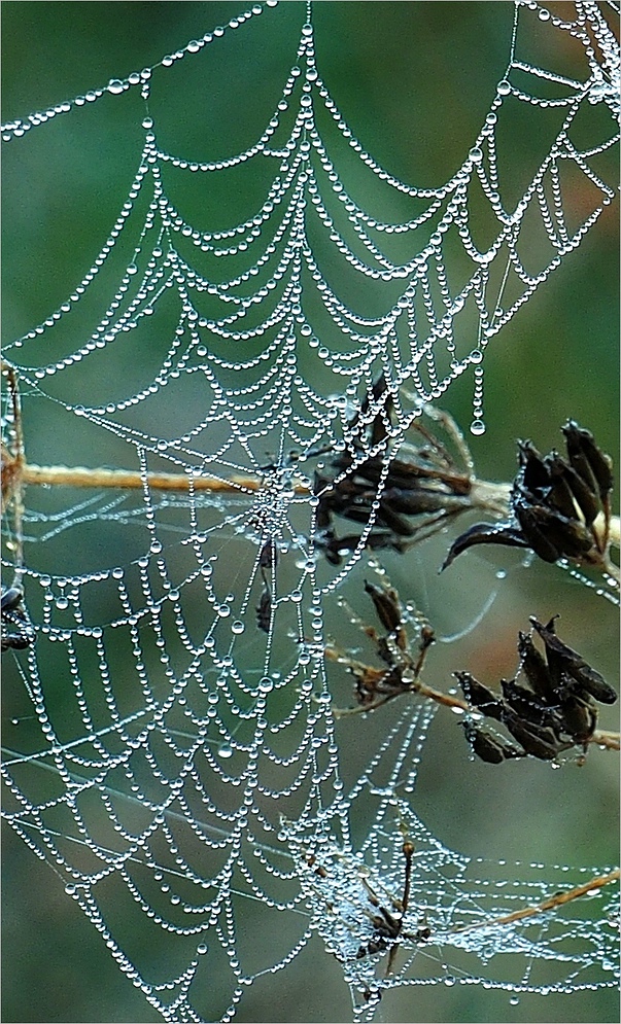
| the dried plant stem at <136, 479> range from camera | 29.6cm |
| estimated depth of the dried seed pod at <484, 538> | 27.8cm |
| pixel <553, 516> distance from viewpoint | 27.7cm |
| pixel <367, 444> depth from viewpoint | 30.5cm |
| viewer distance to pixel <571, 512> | 28.0cm |
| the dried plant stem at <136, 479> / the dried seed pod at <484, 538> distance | 6.4cm |
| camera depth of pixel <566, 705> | 26.6cm |
